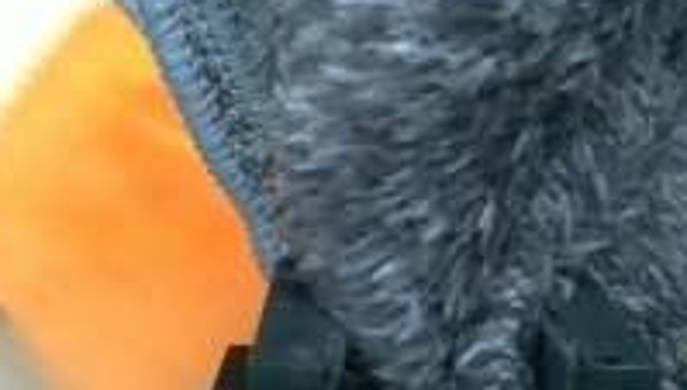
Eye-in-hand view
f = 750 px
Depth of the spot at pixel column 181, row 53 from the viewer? about 8 cm
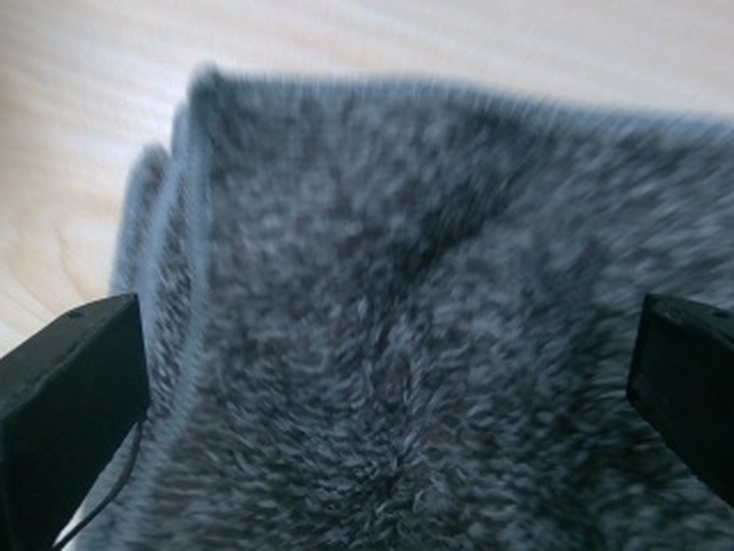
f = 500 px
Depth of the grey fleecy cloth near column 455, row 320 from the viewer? about 11 cm
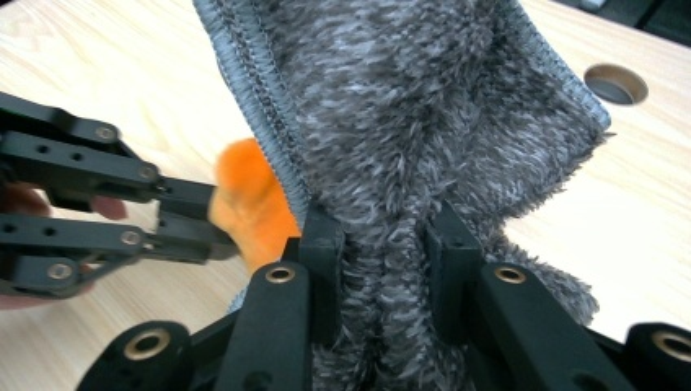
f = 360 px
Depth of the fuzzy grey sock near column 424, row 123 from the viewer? about 9 cm
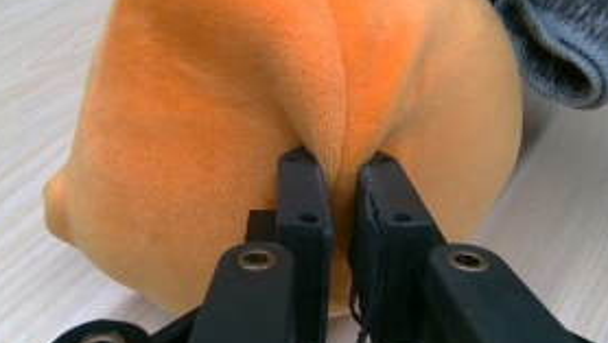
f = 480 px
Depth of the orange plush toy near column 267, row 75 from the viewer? about 9 cm
